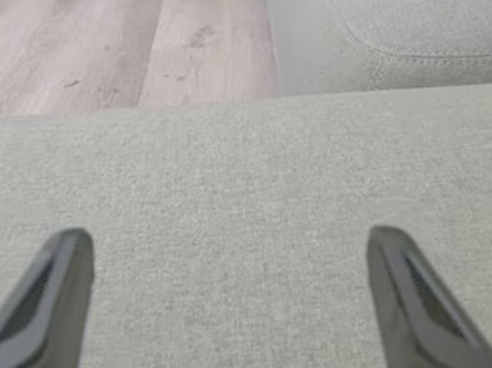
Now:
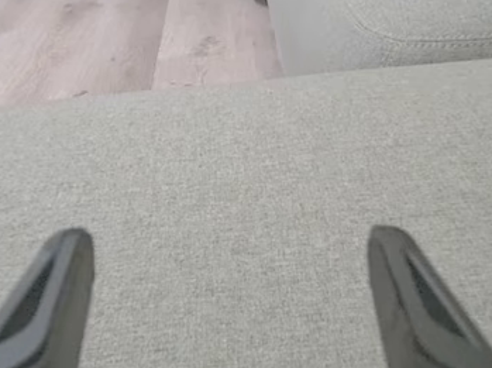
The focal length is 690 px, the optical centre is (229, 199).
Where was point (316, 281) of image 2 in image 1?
[273, 361]
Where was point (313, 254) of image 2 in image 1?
[273, 327]
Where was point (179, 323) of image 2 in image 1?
out of view
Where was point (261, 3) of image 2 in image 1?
out of view
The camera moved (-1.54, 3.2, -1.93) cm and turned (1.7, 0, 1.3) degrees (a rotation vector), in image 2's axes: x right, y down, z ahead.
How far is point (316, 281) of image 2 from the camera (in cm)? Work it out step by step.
Match in image 1: (273, 361)
Lens distortion: small
Corrected for the turn = (273, 361) rotated by (-1.7, 0, -1.3) degrees = (277, 382)
Parallax in y = 382 - 281 = 101 px
Pixels from centre = 382 - 199 = 183 px
Depth = (focal length * move down - pixels from centre * move ahead) / parallax = (690 * 3.2 - 183 * (-1.93)) / 101 = (2208 - (-353.19)) / 101 = 2561.19 / 101 = 25.4 cm
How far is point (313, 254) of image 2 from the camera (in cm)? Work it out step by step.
Match in image 1: (273, 327)
Lens distortion: small
Corrected for the turn = (273, 327) rotated by (-1.7, 0, -1.3) degrees = (276, 347)
Parallax in y = 347 - 254 = 93 px
Pixels from centre = 347 - 199 = 148 px
Depth = (focal length * move down - pixels from centre * move ahead) / parallax = (690 * 3.2 - 148 * (-1.93)) / 93 = (2208 - (-285.64)) / 93 = 2493.64 / 93 = 26.8 cm
